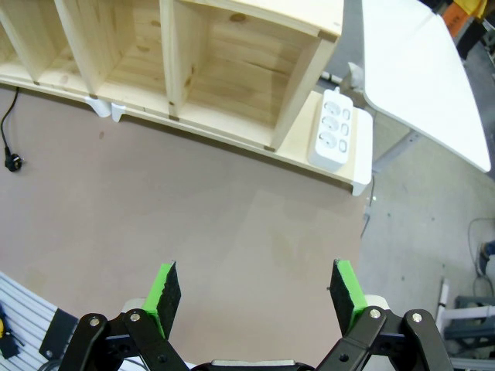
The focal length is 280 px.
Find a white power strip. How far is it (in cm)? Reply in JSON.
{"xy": [330, 137], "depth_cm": 51.6}
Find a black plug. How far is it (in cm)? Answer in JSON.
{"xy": [12, 158], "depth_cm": 45.2}
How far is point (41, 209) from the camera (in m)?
0.454
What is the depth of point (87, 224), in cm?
46.4
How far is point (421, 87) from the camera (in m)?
0.813
